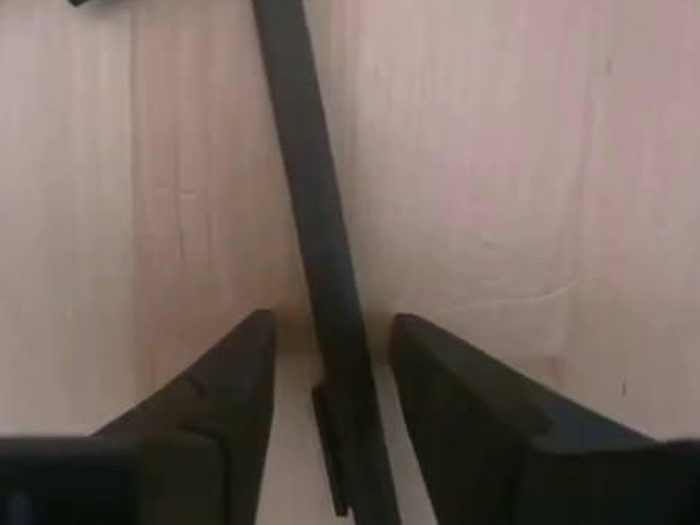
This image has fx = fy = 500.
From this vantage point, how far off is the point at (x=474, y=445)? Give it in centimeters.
roughly 7.5 cm

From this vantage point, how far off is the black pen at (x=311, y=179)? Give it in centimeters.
roughly 9.4 cm

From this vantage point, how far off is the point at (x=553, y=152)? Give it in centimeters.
roughly 9.9 cm

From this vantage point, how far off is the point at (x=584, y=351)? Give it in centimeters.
roughly 10.6 cm

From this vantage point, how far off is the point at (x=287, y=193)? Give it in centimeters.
roughly 9.5 cm

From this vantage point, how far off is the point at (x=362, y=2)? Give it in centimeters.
roughly 9.1 cm

